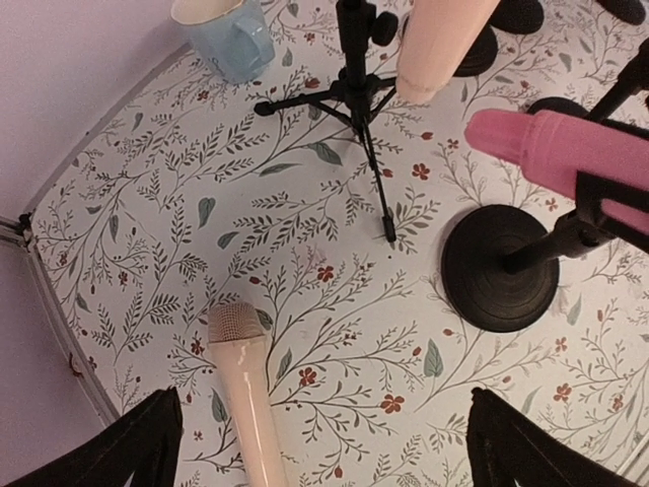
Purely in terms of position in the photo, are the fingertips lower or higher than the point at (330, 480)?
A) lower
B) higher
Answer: B
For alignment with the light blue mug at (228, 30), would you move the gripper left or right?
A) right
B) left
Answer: B
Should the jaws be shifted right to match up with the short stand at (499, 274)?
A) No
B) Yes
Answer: B
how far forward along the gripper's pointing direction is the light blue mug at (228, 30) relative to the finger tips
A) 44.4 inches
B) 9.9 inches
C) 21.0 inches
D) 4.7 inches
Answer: B
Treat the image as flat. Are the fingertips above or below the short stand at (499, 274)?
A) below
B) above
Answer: A
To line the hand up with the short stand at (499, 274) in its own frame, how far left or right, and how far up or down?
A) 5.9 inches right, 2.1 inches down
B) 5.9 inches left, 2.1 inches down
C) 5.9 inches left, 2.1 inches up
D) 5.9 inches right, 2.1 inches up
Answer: A
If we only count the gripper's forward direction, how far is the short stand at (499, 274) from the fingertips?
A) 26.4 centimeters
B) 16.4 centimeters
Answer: B
